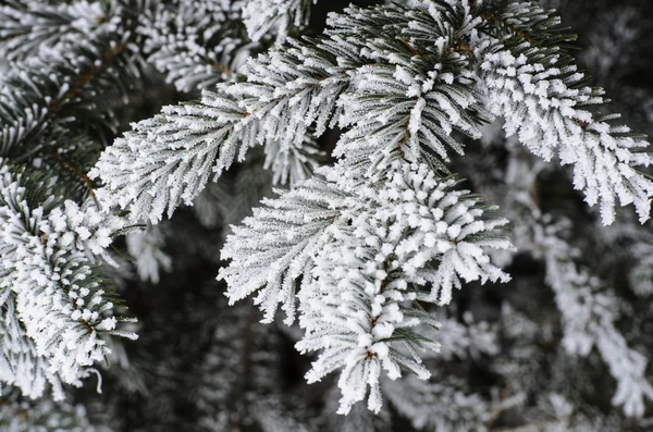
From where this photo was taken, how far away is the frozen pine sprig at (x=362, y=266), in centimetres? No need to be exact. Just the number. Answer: 39
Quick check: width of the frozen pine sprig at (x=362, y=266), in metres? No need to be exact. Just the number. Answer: 0.15
